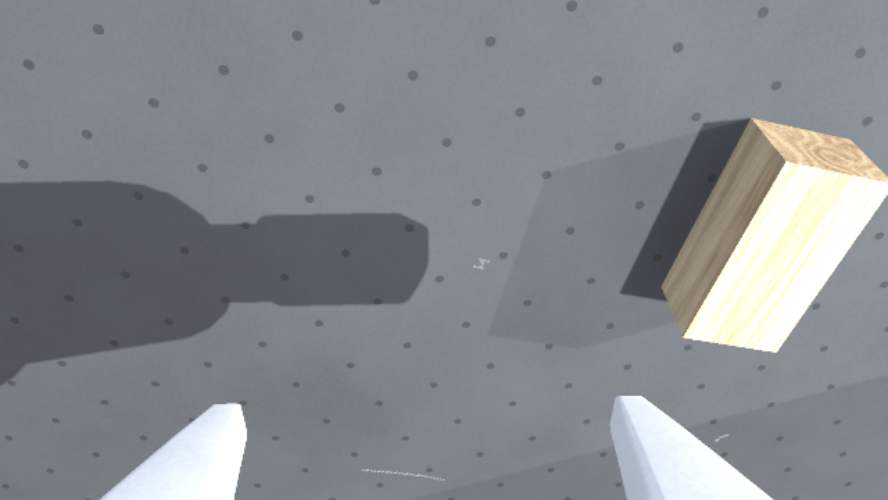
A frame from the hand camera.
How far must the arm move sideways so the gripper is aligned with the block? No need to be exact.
right by 3 inches

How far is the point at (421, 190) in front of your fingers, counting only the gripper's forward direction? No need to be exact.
approx. 2 inches

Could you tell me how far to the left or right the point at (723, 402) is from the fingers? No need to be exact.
right by 3 inches

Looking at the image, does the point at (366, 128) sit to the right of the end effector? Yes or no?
no

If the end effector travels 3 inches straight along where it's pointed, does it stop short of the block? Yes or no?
no

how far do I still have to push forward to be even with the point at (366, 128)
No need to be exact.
approx. 2 inches

